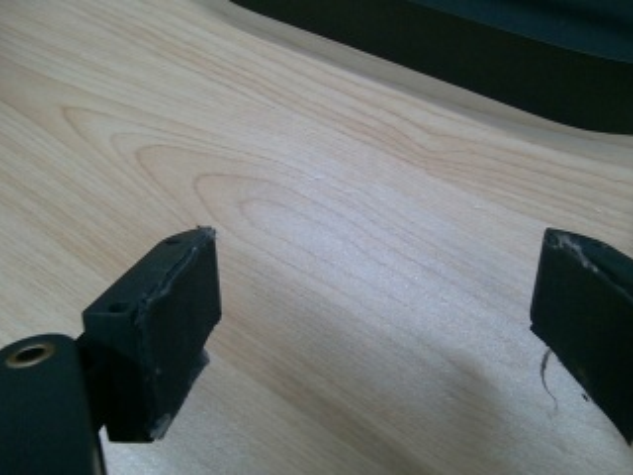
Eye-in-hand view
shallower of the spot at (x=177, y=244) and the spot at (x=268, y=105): the spot at (x=177, y=244)
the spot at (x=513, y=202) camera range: 5.7in
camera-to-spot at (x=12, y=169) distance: 6.8in
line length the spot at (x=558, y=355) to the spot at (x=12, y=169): 7.7in
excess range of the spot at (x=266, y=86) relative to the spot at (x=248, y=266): 1.7in
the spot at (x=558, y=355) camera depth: 3.3in
